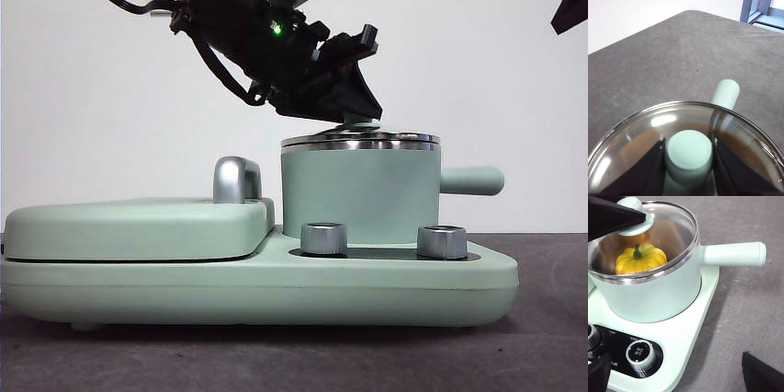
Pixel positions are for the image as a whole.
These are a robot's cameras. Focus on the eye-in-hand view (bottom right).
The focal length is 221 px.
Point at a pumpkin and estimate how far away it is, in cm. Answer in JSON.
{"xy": [640, 259], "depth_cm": 31.2}
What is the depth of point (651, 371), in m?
0.261
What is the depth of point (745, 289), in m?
0.396
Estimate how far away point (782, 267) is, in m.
0.419
